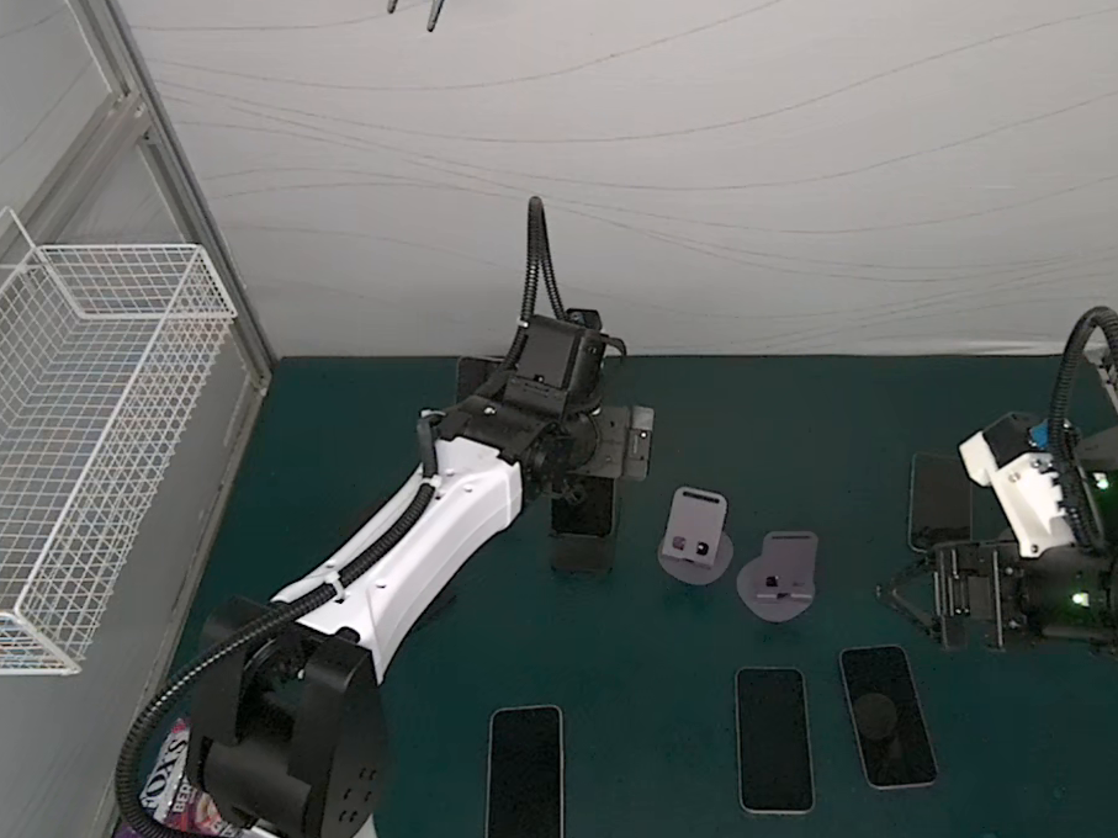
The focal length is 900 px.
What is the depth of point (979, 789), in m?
0.879
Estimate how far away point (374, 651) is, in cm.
46.8
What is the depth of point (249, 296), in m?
1.177
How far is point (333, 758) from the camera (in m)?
0.462
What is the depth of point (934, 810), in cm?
86.9
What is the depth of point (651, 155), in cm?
104.7
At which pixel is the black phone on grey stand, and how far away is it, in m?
(773, 706), 0.935 m
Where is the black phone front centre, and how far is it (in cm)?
(525, 826), 84.6 cm
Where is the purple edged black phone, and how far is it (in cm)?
(889, 703), 95.0 cm
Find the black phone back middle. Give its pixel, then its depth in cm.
(578, 513), 100.9 cm
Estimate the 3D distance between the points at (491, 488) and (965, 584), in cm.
30.7
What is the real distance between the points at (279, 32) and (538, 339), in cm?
49.7
